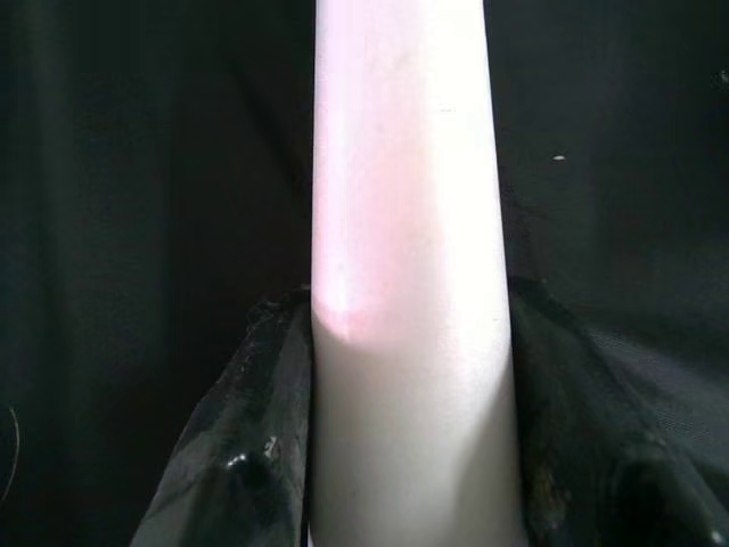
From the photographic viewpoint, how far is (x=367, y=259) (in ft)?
0.235

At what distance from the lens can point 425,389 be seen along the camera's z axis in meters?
0.067

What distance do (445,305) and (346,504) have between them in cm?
3.3

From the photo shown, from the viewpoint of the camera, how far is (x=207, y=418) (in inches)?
2.40

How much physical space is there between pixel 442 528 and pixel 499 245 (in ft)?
0.145

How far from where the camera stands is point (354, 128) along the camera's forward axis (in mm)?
77

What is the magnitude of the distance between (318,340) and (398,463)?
2.3cm

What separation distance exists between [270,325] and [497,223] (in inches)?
1.65

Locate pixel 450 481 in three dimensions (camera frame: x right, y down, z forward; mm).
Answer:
(12, 31, 64)

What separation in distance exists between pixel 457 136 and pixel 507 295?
0.091 ft

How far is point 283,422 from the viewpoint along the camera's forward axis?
0.202 feet

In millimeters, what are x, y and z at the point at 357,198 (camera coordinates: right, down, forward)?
(-1, -11, 74)

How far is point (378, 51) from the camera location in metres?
0.078

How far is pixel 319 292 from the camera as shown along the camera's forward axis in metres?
0.078

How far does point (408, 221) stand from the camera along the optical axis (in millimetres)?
71

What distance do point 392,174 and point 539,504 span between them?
0.174 feet

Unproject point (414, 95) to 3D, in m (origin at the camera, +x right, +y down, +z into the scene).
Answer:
(0.008, -0.028, 0.075)

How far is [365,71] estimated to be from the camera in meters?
0.078
